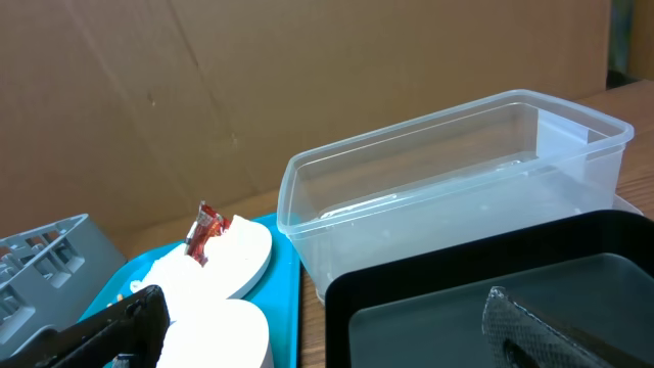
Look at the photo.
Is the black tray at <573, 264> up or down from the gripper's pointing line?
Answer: Down
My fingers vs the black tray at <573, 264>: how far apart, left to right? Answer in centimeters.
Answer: Right by 22.0 centimeters
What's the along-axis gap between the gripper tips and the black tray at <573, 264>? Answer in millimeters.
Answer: Roughly 165 millimeters
